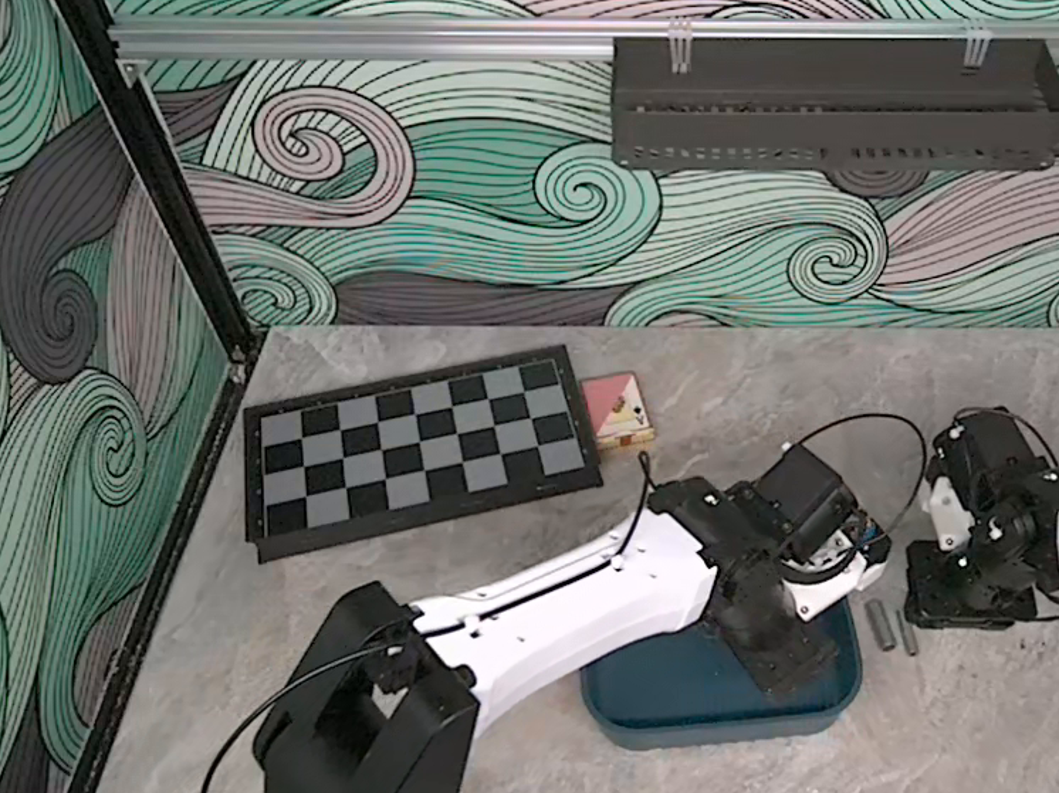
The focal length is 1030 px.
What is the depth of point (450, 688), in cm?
47.7
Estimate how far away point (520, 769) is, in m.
0.900
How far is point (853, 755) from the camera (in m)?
0.908
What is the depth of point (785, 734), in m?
0.918
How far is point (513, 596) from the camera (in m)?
0.532
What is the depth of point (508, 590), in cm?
53.7
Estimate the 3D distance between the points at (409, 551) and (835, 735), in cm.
45.8
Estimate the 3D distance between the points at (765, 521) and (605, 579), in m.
0.159
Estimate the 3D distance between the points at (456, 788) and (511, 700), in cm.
4.9
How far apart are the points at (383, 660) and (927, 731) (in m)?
0.564
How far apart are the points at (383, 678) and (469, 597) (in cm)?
6.2
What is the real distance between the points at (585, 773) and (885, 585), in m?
0.308
